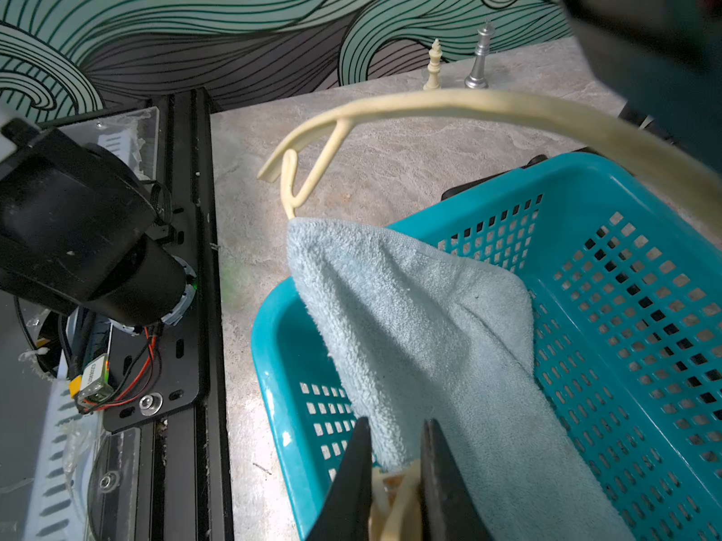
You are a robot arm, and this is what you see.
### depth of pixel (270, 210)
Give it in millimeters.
It's about 347 millimeters away.

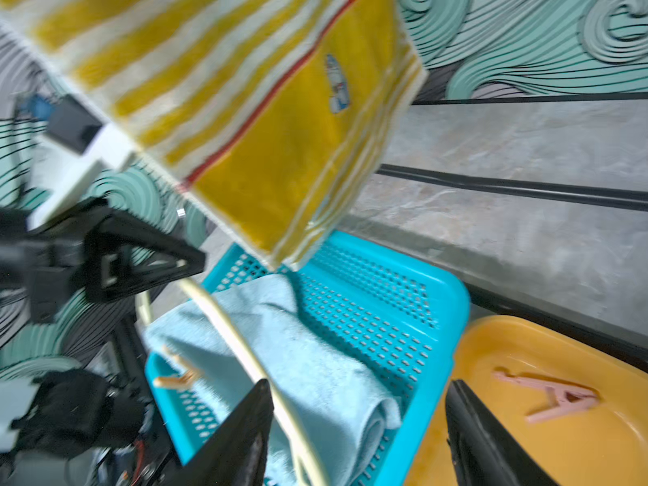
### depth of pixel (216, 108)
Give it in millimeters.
It's about 189 millimeters away.

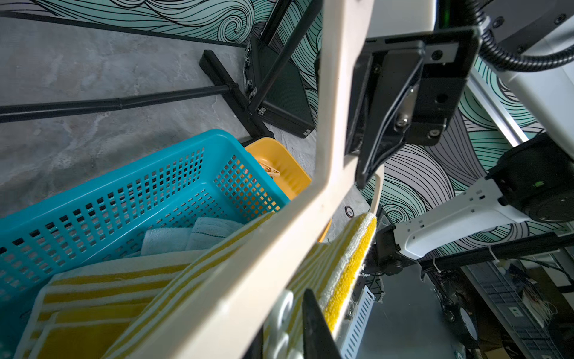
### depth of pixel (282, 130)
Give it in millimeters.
It's about 630 millimeters away.

